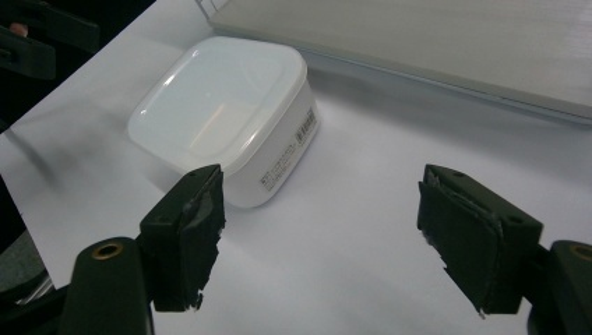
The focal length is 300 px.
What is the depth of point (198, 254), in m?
0.076
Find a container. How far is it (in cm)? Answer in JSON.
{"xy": [226, 112], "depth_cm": 20.2}
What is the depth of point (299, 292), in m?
0.189
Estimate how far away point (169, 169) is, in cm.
28.5
